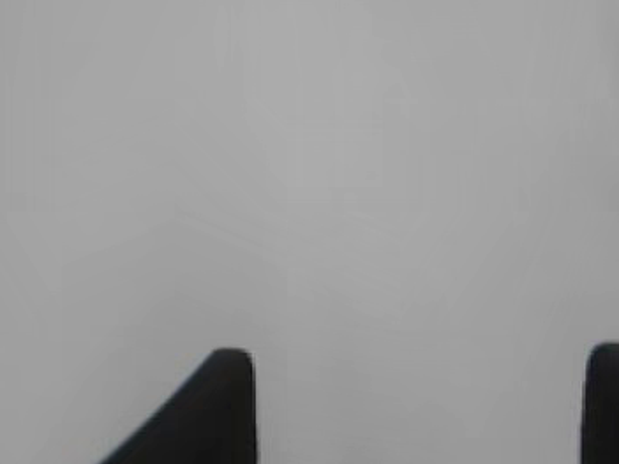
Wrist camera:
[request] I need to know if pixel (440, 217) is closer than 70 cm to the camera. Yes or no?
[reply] Yes.
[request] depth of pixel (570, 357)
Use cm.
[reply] 40.7 cm, roughly.
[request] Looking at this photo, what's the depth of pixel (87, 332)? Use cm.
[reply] Around 45.2 cm.
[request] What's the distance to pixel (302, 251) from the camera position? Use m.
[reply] I'd say 0.467 m.
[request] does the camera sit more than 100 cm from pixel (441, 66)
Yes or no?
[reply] No.
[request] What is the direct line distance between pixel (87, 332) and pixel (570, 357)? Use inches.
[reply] That's roughly 9.3 in.
